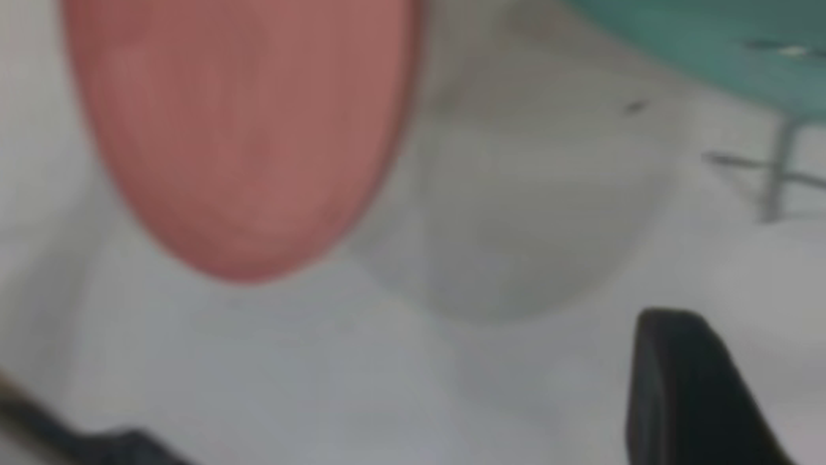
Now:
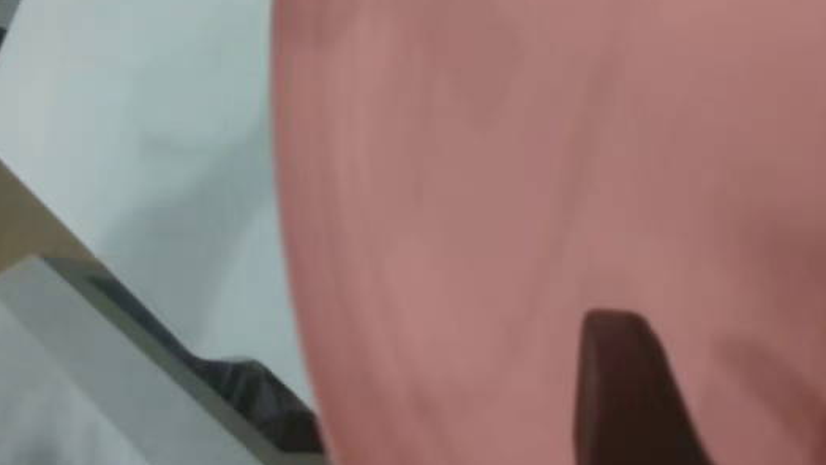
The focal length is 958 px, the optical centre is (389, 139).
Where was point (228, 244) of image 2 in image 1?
[102, 327]
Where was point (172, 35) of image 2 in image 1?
[39, 144]
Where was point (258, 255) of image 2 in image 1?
[130, 333]
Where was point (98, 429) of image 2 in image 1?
out of view
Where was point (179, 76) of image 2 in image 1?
[47, 181]
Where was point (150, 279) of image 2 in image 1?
[32, 371]
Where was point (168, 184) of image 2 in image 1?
[43, 281]
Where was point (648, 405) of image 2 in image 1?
on the gripper
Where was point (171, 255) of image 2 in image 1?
[50, 346]
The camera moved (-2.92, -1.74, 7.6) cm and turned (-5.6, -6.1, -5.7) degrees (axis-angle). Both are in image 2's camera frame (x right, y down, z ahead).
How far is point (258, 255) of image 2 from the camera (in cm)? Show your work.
Match in image 1: (130, 333)
Lens distortion: small
Corrected for the turn = (130, 333) rotated by (5.6, 6.1, 5.7) degrees = (227, 213)
Parallax in y = 213 - 255 = -42 px
Pixels from centre = 213 - 139 = 74 px
Depth = (focal length * move down - pixels from centre * move ahead) / parallax = (958 * (-1.74) - 74 * 7.6) / (-42) = (-1666.92 - 562.4) / (-42) = -2229.32 / (-42) = 53.1 cm
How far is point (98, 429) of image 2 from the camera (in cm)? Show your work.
Match in image 1: out of view, so can't triangulate
Depth by eye: about 132.4 cm
